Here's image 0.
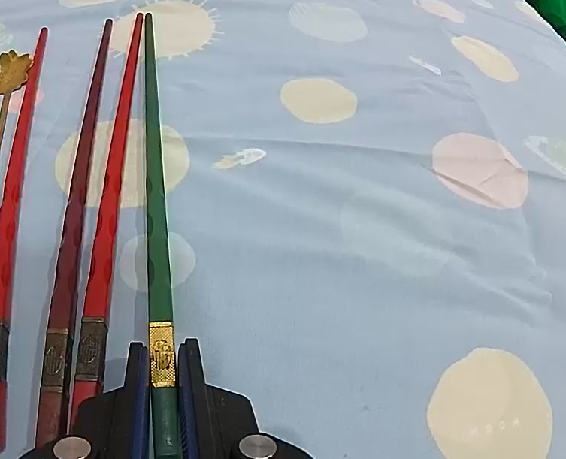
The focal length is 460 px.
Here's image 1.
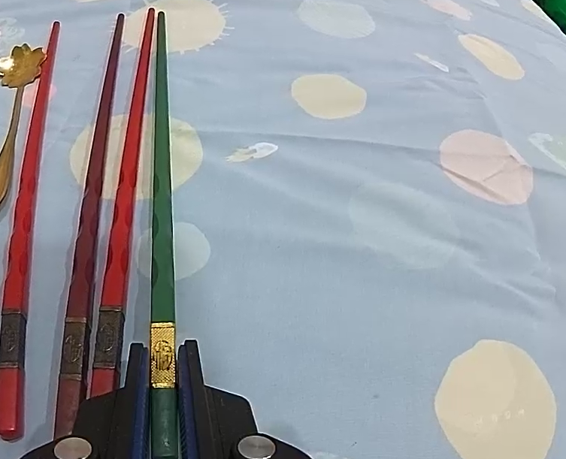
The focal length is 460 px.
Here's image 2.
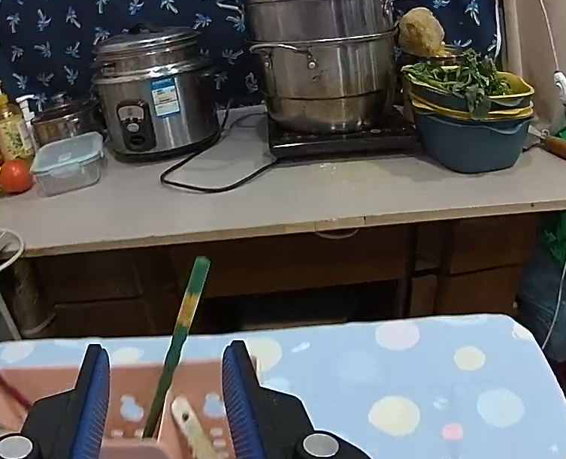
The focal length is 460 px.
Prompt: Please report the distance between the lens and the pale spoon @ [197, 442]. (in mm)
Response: about 289 millimetres

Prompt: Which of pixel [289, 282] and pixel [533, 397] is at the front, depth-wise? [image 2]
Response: pixel [533, 397]

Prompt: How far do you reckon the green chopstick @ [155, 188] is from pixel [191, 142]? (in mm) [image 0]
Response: about 32 millimetres

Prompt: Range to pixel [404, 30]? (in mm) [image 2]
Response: about 877 millimetres

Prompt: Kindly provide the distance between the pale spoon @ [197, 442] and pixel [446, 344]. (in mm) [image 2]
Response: about 293 millimetres

